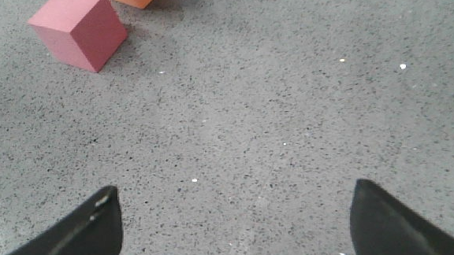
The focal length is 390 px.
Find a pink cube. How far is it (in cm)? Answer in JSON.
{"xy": [78, 26], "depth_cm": 37.8}
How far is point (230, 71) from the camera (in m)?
0.39
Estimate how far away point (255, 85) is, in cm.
37.2
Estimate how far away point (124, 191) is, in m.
0.33
